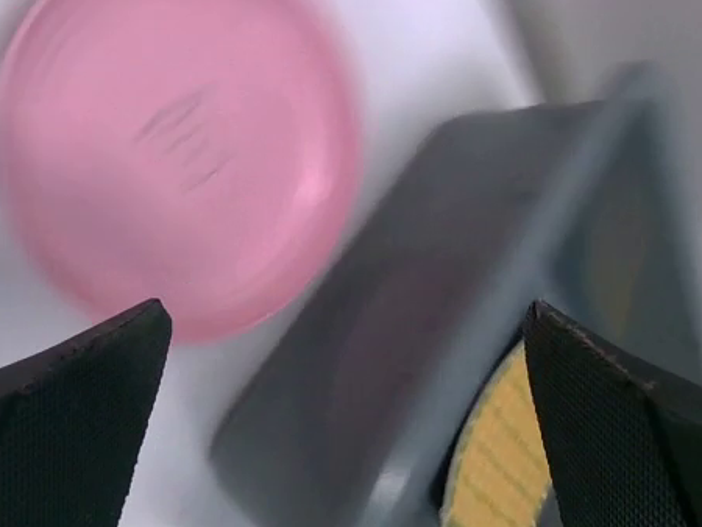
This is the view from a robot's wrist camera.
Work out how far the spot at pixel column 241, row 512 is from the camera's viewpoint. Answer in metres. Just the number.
0.381
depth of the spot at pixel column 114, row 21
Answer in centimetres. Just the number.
26.0
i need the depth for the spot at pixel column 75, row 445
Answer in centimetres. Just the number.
10.4
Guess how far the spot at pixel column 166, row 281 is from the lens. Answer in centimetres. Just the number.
30.9
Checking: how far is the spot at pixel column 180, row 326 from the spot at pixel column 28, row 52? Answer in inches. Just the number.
5.7
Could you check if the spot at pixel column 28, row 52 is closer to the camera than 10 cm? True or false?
False
